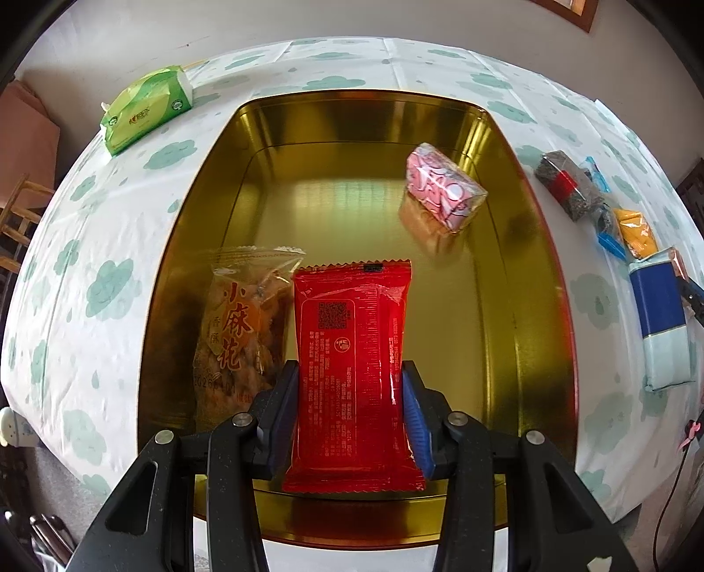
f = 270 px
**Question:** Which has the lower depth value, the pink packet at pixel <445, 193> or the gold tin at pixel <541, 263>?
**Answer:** the gold tin

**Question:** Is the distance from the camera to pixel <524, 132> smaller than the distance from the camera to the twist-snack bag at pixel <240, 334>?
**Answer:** no

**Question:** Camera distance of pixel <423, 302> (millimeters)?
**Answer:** 145 millimeters

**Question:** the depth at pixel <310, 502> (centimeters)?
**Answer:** 10.6 centimeters

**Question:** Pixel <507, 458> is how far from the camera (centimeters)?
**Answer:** 6.1 centimeters

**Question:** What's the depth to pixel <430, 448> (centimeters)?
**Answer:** 6.8 centimeters

